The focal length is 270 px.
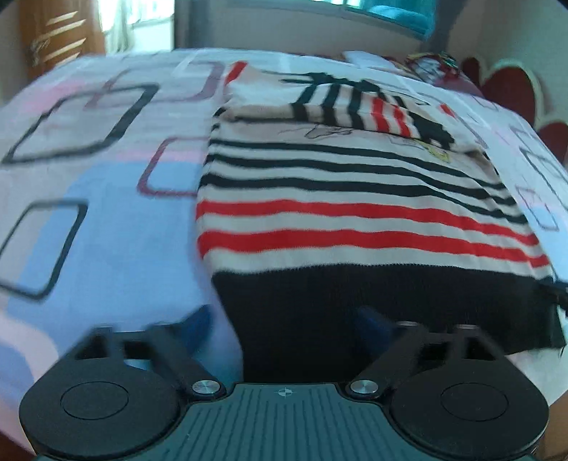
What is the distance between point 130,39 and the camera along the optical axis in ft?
7.766

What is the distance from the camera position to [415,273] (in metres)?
0.194

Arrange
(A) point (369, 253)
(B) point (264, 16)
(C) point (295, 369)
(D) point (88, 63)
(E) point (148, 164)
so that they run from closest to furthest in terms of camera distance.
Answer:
(C) point (295, 369), (A) point (369, 253), (E) point (148, 164), (D) point (88, 63), (B) point (264, 16)

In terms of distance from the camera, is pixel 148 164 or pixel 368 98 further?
pixel 368 98

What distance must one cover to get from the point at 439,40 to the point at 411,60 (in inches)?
16.07

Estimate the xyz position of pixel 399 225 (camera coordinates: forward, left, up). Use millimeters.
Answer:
(230, -105, 5)

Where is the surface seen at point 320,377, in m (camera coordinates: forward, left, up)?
(0.136, -0.021, -0.084)

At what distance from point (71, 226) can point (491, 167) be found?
579 mm

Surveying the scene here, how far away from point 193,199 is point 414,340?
0.203 meters

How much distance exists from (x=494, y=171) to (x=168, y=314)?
1.633 ft

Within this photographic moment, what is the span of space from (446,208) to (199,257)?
9.93 inches

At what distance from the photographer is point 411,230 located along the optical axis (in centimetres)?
22.7

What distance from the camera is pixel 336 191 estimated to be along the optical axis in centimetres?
25.2

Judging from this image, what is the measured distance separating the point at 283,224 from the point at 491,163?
40.4 cm

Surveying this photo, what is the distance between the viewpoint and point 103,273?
163 millimetres

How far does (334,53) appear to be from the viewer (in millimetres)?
1758

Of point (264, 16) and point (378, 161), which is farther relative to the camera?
point (264, 16)

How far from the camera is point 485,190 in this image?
309 mm

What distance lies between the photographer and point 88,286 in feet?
0.504

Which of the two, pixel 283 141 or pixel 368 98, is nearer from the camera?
pixel 283 141

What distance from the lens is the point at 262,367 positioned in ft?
0.449

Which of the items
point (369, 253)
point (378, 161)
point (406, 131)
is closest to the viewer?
point (369, 253)

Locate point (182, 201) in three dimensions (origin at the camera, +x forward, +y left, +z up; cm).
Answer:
(22.3, 8.8, 2.6)
